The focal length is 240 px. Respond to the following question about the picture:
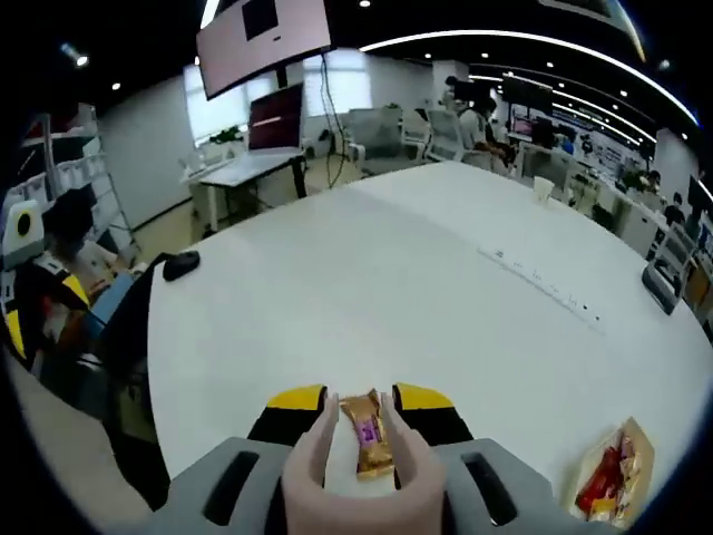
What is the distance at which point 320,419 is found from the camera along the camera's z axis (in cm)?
7.3

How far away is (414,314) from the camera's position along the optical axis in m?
0.293

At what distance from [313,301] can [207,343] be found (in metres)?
0.165

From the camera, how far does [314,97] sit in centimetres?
368.2

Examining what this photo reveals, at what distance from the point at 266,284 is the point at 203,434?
0.796 ft

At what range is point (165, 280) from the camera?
380 millimetres

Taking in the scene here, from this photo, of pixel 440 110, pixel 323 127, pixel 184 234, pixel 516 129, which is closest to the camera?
pixel 440 110

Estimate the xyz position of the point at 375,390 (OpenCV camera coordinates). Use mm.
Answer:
(16, 115, 219)

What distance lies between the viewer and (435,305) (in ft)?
0.992

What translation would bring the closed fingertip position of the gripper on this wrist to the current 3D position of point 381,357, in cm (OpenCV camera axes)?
(1.3, 3.4, 12.3)

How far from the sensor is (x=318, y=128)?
13.526 feet

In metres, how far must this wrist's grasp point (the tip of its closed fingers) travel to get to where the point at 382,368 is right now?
0.120

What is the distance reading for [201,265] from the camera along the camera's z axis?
41.0cm

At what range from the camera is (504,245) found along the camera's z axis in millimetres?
404

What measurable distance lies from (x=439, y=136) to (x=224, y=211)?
2.284m

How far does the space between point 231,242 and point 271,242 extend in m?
0.109

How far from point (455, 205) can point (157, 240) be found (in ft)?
11.665

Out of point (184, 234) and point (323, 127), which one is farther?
point (323, 127)

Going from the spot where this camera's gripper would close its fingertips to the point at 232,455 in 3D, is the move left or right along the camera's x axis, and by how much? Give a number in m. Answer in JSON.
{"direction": "left", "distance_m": 0.048}

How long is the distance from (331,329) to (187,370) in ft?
0.675

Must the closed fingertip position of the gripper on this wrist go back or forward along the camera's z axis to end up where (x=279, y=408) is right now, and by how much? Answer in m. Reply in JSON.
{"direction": "back", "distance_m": 0.052}

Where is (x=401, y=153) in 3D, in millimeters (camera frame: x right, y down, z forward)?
(394, -1162, 2001)

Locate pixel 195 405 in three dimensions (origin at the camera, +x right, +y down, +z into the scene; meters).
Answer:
(-0.192, 0.151, 0.196)

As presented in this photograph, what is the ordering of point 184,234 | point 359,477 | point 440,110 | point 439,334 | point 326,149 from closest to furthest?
point 359,477
point 439,334
point 440,110
point 184,234
point 326,149

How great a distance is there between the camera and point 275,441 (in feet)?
0.188

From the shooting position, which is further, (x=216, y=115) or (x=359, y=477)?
(x=216, y=115)

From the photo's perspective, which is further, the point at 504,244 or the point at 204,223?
the point at 204,223
